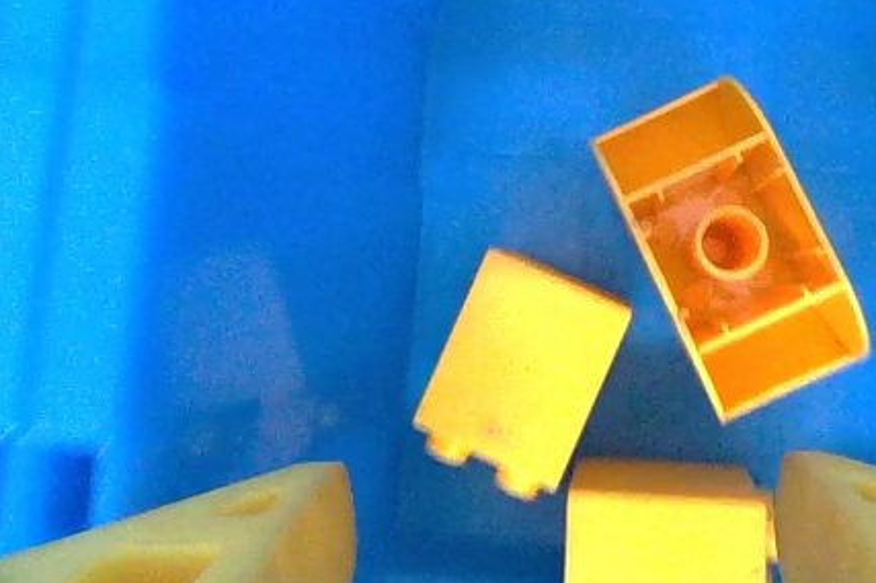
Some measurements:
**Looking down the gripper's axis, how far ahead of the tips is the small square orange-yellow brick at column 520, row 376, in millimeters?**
57 mm

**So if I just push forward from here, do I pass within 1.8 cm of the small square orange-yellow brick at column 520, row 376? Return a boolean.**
False

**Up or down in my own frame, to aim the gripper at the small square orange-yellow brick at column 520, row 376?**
Down

